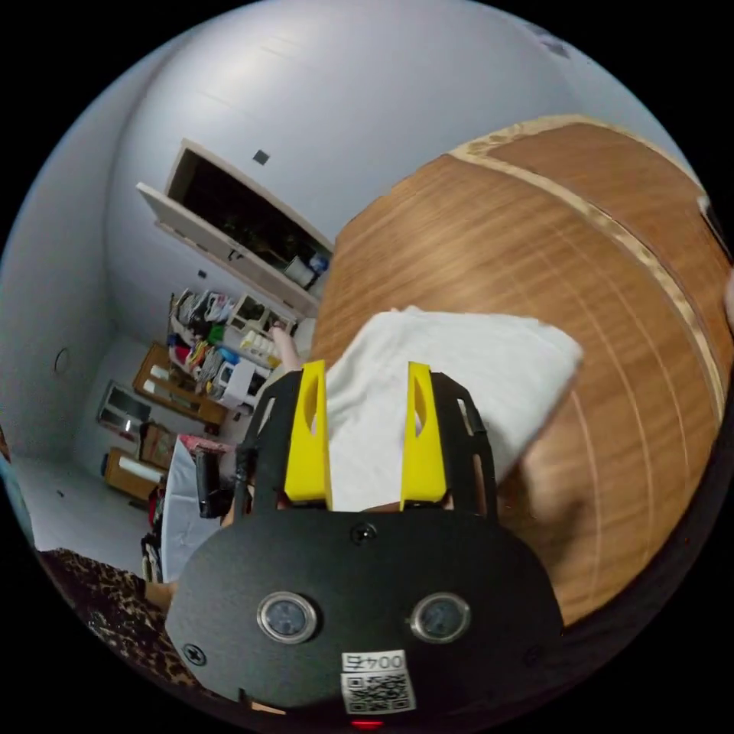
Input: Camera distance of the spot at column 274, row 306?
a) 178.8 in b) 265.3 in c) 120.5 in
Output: c)
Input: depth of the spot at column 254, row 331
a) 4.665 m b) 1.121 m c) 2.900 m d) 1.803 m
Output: c)
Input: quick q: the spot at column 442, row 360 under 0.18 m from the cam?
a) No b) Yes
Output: a)
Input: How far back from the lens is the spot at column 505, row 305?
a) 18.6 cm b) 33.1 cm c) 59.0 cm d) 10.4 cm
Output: b)
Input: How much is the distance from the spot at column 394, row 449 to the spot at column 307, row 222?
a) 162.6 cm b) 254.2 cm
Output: b)
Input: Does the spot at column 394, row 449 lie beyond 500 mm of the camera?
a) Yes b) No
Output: b)
